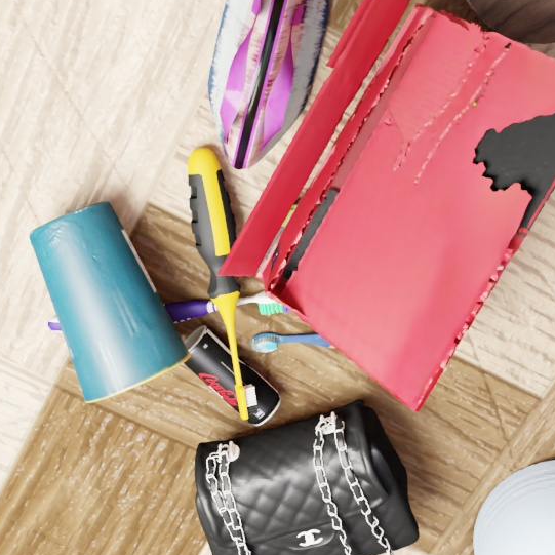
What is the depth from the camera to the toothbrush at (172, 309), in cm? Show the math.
Edge pixels: (49, 321), (281, 304)
Real size parallel to the image plane ≈ 16.9 cm
Size in pixels = √((281 - 49)² + (321 - 304)²) = 233 px
Focal length ≈ 940 px
Distance = focal length × real size / size in pixels = 940 × 16.9 / 233 = 68.2 cm
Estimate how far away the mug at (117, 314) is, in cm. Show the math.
Edge pixels: (64, 215), (140, 384)
Real size parallel to the image plane ≈ 12.7 cm
Size in pixels = √((140 - 64)² + (384 - 215)²) = 185 px
Distance = focal length × real size / size in pixels = 940 × 12.7 / 185 = 64.5 cm
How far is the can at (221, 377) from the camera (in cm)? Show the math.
Edge pixels: (187, 336), (272, 416)
Real size parallel to the image plane ≈ 8.6 cm
Size in pixels = √((272 - 187)² + (416 - 336)²) = 117 px
Distance = focal length × real size / size in pixels = 940 × 8.6 / 117 = 69.1 cm
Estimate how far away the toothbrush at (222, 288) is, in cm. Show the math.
Edge pixels: (195, 149), (248, 419)
Real size parallel to the image plane ≈ 19.3 cm
Size in pixels = √((248 - 195)² + (419 - 149)²) = 275 px
Distance = focal length × real size / size in pixels = 940 × 19.3 / 275 = 66.0 cm
